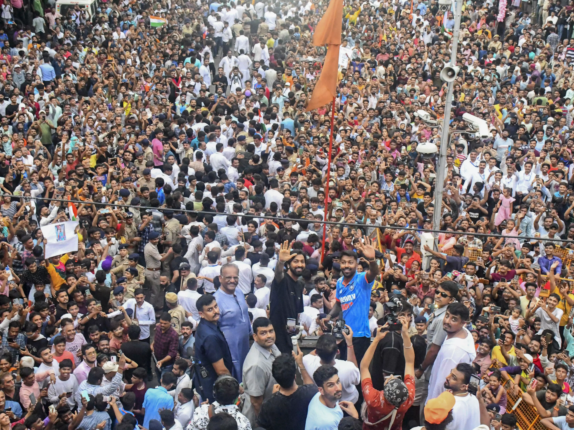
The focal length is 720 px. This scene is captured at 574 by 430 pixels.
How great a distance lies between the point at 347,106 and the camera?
15177 mm

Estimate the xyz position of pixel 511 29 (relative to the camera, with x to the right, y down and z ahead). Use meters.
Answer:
(6.15, -5.09, 19.62)

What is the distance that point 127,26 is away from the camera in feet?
61.1

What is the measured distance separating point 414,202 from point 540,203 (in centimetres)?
188

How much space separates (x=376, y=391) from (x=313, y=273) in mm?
3563

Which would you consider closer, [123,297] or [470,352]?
[470,352]

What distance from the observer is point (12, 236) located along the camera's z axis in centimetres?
921

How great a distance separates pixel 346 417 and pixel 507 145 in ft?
32.2

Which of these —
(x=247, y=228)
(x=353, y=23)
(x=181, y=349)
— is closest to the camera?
(x=181, y=349)

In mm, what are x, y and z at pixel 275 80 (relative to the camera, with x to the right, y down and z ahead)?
(-267, -3191, 16905)

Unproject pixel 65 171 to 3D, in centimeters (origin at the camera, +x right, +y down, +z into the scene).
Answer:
(-347, -68, 1117)

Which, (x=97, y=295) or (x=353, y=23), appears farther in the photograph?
(x=353, y=23)

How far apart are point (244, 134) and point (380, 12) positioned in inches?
388

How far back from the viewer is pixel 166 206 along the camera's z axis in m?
10.1

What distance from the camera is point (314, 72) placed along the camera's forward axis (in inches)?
666

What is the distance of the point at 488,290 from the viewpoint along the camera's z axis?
8775 millimetres

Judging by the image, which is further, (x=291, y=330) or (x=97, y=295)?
(x=97, y=295)

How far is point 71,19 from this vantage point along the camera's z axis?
18166 mm

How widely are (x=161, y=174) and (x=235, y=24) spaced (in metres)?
9.93

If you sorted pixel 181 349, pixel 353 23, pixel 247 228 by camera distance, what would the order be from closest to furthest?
pixel 181 349, pixel 247 228, pixel 353 23

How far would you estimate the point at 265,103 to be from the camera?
1558 cm

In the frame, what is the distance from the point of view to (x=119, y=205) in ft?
19.7

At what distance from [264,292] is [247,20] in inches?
547
